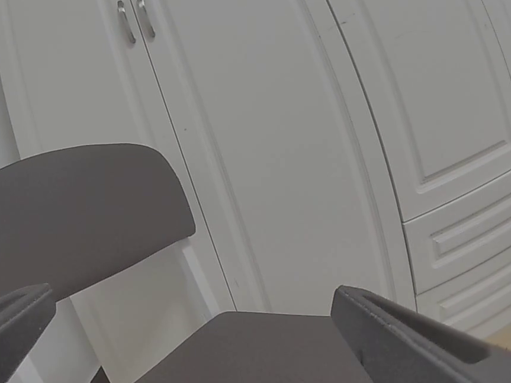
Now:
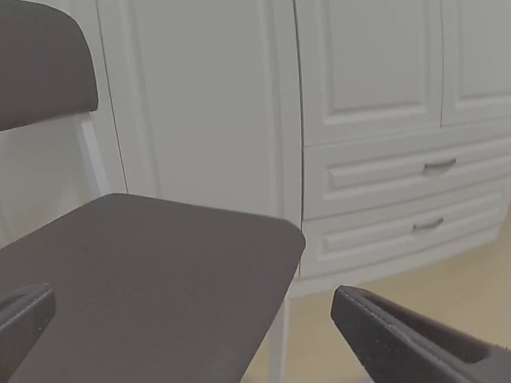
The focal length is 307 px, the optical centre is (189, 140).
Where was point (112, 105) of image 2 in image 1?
[207, 225]
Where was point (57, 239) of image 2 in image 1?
[183, 375]
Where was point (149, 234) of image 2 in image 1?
[278, 358]
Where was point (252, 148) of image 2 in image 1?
[353, 237]
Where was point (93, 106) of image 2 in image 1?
[191, 231]
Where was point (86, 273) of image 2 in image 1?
out of view
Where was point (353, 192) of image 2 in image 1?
[461, 252]
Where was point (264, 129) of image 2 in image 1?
[361, 215]
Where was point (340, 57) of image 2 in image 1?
[418, 123]
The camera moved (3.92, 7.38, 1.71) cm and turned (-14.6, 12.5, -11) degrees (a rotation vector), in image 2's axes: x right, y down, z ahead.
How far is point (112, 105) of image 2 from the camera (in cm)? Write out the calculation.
Same point in image 1: (207, 225)
Lens distortion: small
With the camera's turn undone = (207, 225) rotated by (14.6, -12.5, 11) degrees = (131, 141)
Shift in y = 141 - 105 = 36 px
Pixels from centre = 141 - 140 = 1 px
Depth = (focal length · move down - pixels from centre · move ahead) / shift = (307 · 7.38 - 1 · 1.71) / 36 = (2265.66 - 1.71) / 36 = 2263.95 / 36 = 62.9 cm
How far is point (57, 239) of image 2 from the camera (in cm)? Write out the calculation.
Same point in image 1: (183, 375)
Lens distortion: too large to triangulate
Depth ≈ 40.6 cm
